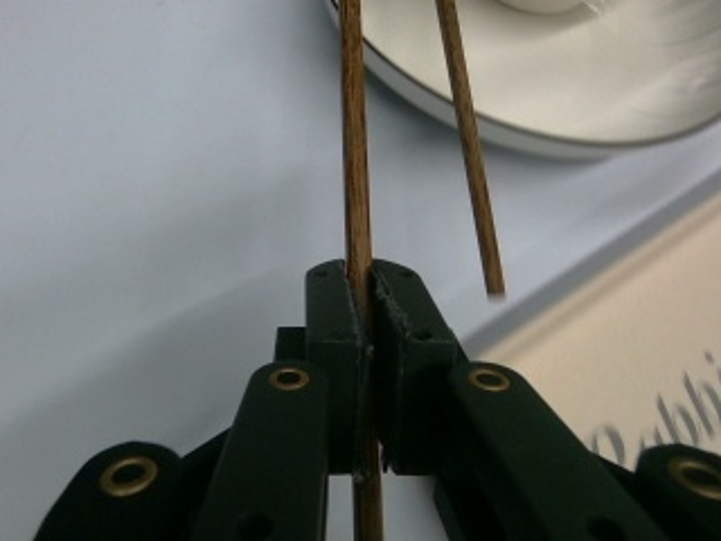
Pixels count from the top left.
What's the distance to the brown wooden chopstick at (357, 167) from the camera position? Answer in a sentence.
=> The brown wooden chopstick at (357, 167) is at a depth of 11.1 centimetres.
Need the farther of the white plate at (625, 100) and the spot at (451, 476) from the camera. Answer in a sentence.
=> Between the white plate at (625, 100) and the spot at (451, 476), the more distant from the lens is the white plate at (625, 100).
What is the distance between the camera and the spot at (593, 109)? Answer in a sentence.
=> The spot at (593, 109) has a depth from the camera of 20.5 centimetres.
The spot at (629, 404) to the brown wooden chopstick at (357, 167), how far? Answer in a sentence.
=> The straight-line distance between the spot at (629, 404) and the brown wooden chopstick at (357, 167) is 11.8 centimetres.
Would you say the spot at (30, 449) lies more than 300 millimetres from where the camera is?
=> No.
